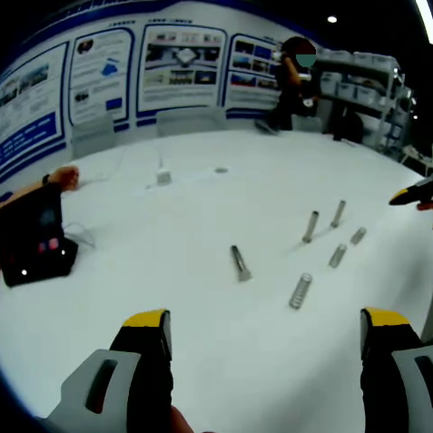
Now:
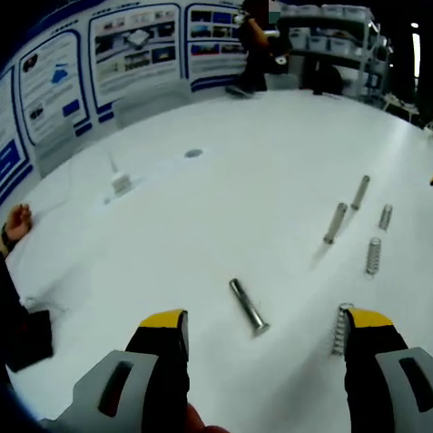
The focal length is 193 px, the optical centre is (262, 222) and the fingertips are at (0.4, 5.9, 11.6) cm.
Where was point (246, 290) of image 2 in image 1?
[240, 252]
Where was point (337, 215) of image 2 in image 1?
[312, 219]
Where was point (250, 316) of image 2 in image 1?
[239, 265]
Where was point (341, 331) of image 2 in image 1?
[299, 293]
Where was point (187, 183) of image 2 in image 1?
[214, 189]
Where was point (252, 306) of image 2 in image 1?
[243, 260]
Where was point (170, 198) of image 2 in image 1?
[200, 195]
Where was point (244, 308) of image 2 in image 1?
[237, 261]
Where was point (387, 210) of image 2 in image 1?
[361, 231]
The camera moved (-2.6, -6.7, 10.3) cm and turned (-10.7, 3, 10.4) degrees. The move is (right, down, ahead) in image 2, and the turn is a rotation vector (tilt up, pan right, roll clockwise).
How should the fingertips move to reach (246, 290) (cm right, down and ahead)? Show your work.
Same point in image 1: (240, 252)
Lens distortion: small
Corrected for the turn = (240, 252) rotated by (10.7, -3, -10.4) degrees = (233, 220)
Parallax in y = 220 − 290 = -70 px
Pixels from centre = 220 − 222 = -2 px
Depth = (focal length × move down − pixels from centre × move ahead) ÷ parallax = (193 × (-6.7) − (-2) × 10.3) ÷ (-70) = (-1293.1 − (-20.6)) ÷ (-70) = -1272.5 ÷ (-70) = 18.2 cm
Right of the camera ≈ -1.6 cm
Down from the camera ≈ 6.6 cm
Offset = (right, down, depth) − fingertips = (-1.6, 6.6, 18.2) − (0.4, 5.9, 11.6) = (-2.0, 0.7, 6.6) cm
Between the fingers? no
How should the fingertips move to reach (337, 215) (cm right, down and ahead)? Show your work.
Same point in image 1: (312, 219)
Lens distortion: too large to triangulate
Depth by eye ≈ 20.0 cm
Right of the camera ≈ 8.1 cm
Down from the camera ≈ -0.8 cm
Offset = (right, down, depth) − fingertips = (8.1, -0.8, 20.0) − (0.4, 5.9, 11.6) = (7.7, -6.7, 8.4) cm
Between the fingers? no
